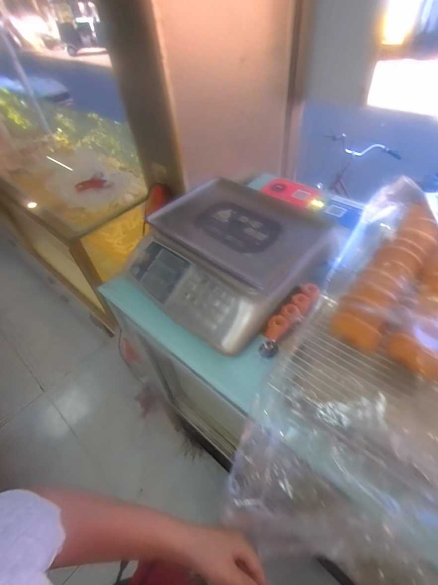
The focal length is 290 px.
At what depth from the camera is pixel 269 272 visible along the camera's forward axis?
495 millimetres

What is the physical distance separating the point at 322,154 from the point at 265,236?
4.753 feet

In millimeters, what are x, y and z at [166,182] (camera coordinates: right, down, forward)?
(-137, -287, 755)

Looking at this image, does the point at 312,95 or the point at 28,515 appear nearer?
the point at 28,515

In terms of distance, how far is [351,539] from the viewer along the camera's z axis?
33.8 centimetres

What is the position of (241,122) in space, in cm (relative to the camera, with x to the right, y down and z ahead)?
(5.8, -44.4, 75.3)

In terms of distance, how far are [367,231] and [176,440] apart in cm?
108.7

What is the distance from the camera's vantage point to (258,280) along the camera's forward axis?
0.49m

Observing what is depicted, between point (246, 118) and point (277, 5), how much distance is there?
0.22 metres

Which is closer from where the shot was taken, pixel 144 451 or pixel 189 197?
pixel 189 197

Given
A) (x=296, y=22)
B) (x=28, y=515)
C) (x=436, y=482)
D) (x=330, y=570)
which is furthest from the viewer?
(x=330, y=570)

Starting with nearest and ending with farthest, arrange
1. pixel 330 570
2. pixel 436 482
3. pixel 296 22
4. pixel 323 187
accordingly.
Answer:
pixel 436 482 → pixel 296 22 → pixel 330 570 → pixel 323 187

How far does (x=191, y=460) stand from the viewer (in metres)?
1.19

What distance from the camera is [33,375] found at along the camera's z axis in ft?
4.49

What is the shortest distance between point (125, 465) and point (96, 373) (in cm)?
47.1

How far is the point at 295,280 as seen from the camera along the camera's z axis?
52.2cm

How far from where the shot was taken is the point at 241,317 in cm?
49.2

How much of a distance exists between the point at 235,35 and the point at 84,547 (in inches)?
35.44

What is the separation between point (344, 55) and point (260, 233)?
141.4cm

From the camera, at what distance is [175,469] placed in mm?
1194

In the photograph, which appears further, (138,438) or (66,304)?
(66,304)

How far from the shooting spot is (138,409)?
1.26 meters

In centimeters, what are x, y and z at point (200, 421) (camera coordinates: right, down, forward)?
(-5.8, 40.2, 90.2)
